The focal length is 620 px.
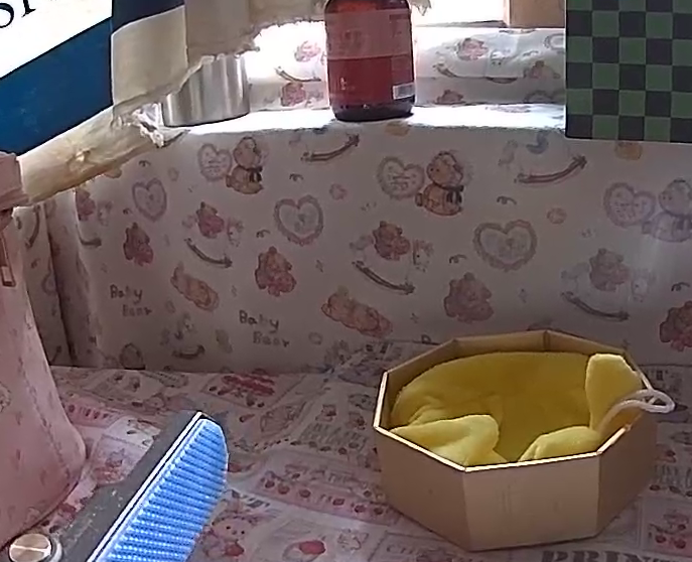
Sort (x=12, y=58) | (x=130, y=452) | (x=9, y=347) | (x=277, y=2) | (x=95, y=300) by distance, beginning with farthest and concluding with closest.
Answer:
(x=95, y=300) → (x=12, y=58) → (x=277, y=2) → (x=130, y=452) → (x=9, y=347)

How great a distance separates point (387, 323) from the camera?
0.404 metres

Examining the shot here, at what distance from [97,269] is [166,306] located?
0.218 feet

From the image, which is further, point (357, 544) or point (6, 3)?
point (6, 3)

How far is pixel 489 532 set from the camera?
22.0cm

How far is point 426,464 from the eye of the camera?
22.8 centimetres

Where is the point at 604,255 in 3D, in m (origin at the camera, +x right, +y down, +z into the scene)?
(0.146, -0.014, 0.329)

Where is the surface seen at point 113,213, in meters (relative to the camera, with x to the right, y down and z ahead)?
(-0.186, -0.050, 0.465)

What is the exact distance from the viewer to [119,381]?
413mm

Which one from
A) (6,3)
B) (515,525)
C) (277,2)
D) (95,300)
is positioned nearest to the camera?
(515,525)

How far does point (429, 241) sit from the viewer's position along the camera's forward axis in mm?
370

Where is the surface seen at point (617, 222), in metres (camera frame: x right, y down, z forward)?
(0.150, -0.032, 0.317)

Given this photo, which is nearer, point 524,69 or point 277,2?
point 277,2

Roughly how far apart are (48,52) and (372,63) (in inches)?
9.71

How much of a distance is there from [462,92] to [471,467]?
0.297 metres

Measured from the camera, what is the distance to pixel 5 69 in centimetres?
38.9

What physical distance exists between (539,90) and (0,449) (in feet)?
1.299

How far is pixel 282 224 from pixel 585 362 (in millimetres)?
212

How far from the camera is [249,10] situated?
13.19 inches

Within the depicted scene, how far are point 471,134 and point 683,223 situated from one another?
130 mm

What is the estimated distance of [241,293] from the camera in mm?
439

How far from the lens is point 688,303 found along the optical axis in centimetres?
31.9

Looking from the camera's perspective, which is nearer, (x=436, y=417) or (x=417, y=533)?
(x=417, y=533)
